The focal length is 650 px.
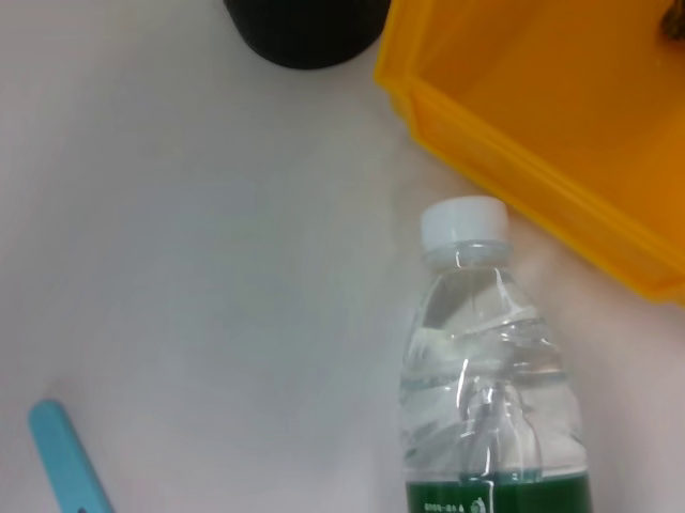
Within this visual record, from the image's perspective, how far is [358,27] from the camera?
0.927 ft

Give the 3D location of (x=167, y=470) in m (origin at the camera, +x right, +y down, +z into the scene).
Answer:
(-0.073, 0.086, 0.263)

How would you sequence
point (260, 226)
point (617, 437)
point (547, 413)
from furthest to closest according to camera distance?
point (260, 226) → point (617, 437) → point (547, 413)

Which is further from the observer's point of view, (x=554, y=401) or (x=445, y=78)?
(x=445, y=78)

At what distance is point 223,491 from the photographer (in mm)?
258

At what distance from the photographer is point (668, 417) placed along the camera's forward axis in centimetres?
24.5

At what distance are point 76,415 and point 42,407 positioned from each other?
0.050 feet

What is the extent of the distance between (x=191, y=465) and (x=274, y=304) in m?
0.07

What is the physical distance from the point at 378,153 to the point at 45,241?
0.508 feet

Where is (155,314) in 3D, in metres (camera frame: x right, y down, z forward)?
(-0.083, 0.024, 0.280)

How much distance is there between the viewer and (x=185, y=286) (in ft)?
0.92

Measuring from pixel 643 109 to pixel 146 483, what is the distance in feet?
0.84

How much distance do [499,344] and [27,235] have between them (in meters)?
0.21

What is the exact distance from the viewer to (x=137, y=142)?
11.86 inches

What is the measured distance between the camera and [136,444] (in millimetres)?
267

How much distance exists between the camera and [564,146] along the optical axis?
275mm

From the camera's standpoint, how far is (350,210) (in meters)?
0.28

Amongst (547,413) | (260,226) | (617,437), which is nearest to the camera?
(547,413)

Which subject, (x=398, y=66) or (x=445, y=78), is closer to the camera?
(x=398, y=66)

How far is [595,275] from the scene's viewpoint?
0.855 feet

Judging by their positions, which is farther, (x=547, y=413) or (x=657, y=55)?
(x=657, y=55)

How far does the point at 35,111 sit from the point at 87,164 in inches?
1.59

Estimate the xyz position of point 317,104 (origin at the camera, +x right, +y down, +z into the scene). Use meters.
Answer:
(-0.015, -0.070, 0.295)
